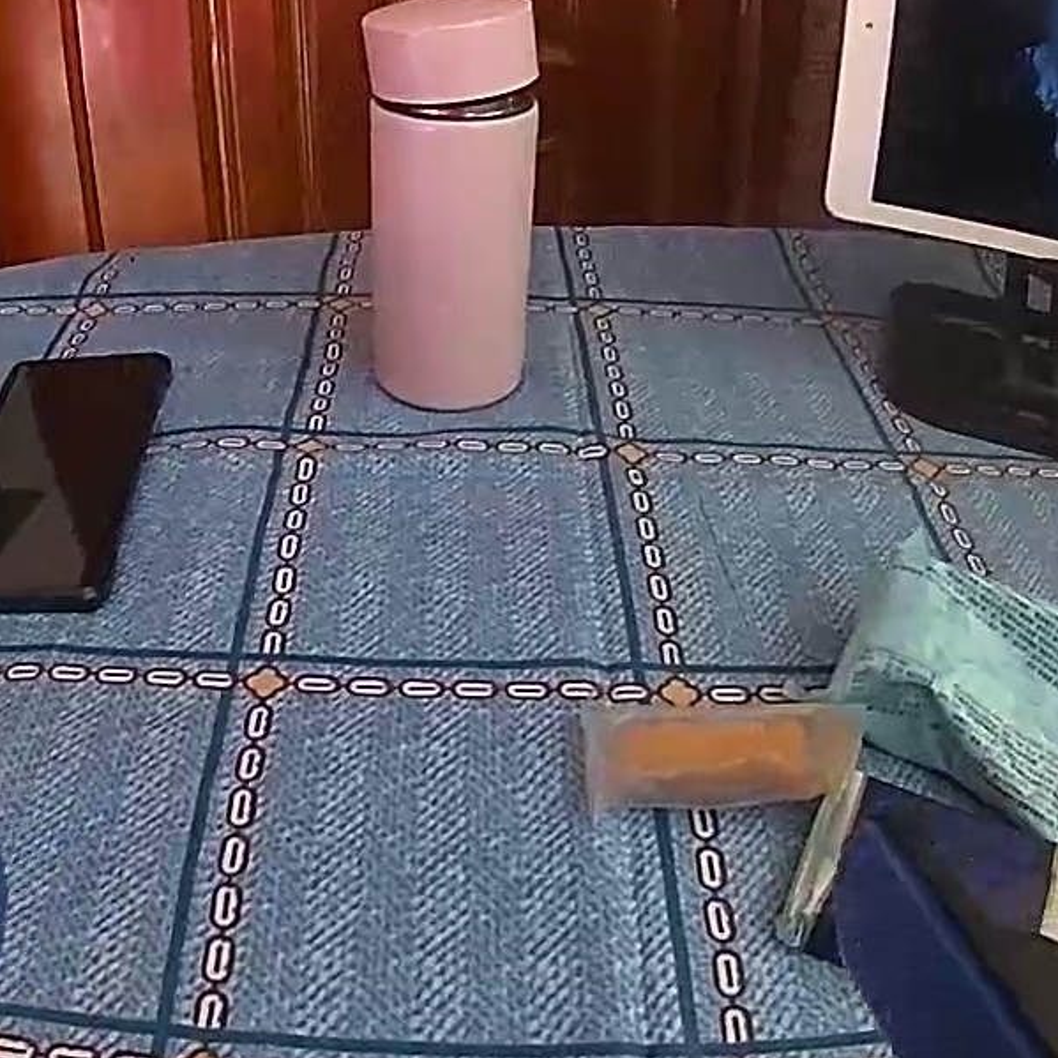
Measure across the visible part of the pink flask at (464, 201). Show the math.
True span ≈ 6.4 cm
Edges: (369, 202), (533, 201)
Apparent span = √((533 - 369)² + (202 - 201)²) = 164 px
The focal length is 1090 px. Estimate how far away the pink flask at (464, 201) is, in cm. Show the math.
Distance = focal length · true span / apparent span = 1090 · 6.4 / 164 = 42.5 cm
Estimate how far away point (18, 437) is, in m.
0.426
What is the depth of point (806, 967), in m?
0.246
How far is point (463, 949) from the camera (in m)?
0.255
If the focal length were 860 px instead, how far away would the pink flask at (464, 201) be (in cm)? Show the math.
Distance = focal length · true span / apparent span = 860 · 6.4 / 164 = 33.6 cm
